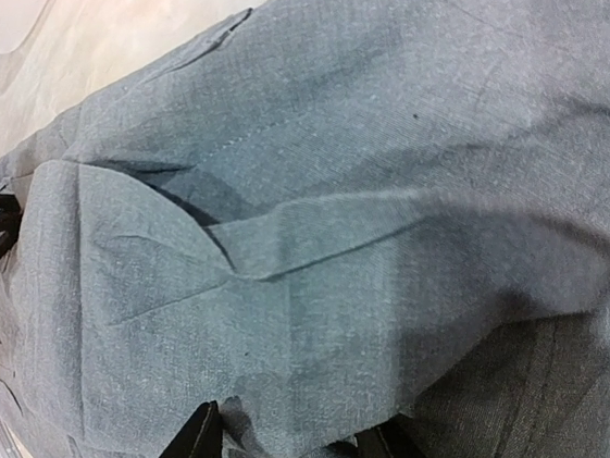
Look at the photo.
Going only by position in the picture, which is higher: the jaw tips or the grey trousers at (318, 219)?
In the picture, the grey trousers at (318, 219) appears higher than the jaw tips.

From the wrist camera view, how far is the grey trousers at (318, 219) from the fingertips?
Estimated at 0.057m.

